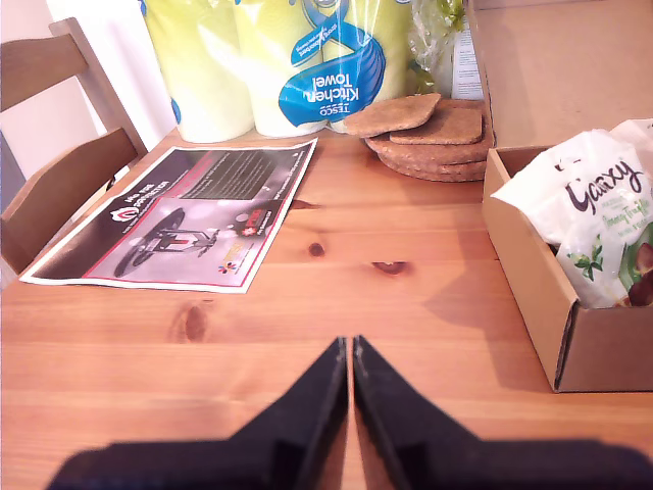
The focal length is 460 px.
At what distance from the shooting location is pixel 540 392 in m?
0.258

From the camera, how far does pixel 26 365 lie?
1.041ft

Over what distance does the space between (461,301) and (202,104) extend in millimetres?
452

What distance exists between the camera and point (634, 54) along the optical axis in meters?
0.418

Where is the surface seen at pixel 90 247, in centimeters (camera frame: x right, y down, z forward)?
(-22.8, -0.3, 43.4)

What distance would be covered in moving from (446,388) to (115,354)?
0.220 m

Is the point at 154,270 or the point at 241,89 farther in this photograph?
the point at 241,89

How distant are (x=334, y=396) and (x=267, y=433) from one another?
2.2 cm

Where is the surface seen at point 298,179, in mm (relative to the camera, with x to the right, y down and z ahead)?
(-39, -79, 508)

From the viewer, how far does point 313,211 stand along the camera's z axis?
0.446 metres

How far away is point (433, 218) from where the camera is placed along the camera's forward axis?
414 millimetres

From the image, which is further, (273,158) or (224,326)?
(273,158)

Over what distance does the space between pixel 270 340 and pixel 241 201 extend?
20.7cm

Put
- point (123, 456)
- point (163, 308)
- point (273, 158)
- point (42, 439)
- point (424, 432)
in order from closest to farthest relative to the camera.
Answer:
point (123, 456) < point (424, 432) < point (42, 439) < point (163, 308) < point (273, 158)

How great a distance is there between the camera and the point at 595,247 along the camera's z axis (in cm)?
24.8

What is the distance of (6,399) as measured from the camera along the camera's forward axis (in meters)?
0.294

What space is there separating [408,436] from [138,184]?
20.90 inches

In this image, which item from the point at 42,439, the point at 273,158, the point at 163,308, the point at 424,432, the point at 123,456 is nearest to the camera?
the point at 123,456

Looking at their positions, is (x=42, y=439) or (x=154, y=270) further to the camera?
(x=154, y=270)

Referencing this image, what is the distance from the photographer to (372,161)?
525 mm

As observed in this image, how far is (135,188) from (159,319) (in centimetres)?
24.7

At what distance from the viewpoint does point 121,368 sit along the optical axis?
0.306 metres

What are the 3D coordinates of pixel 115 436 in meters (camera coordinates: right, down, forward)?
(-0.124, 0.106, 0.264)
